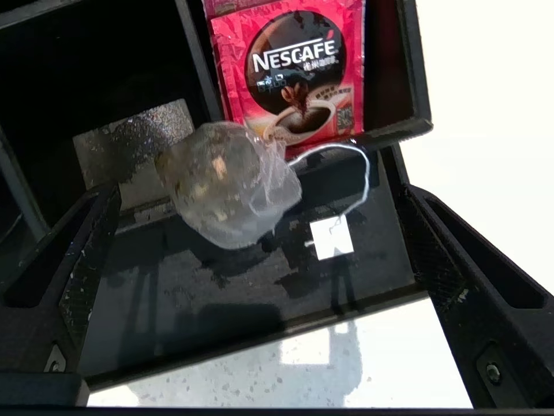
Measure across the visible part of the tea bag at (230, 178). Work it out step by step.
Real size ≈ 4.5 cm
Opposite edges: (197, 129), (266, 232)
Size in the image = √((266 - 197)² + (232 - 129)²) = 124 px
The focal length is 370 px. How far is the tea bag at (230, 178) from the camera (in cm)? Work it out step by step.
Distance = focal length × real size / size in the image = 370 × 4.5 / 124 = 13.4 cm
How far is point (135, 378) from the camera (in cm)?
20.8
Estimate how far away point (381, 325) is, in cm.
21.7
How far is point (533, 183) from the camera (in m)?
0.219
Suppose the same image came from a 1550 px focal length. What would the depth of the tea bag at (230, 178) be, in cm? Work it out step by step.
Distance = focal length × real size / size in the image = 1550 × 4.5 / 124 = 56.2 cm
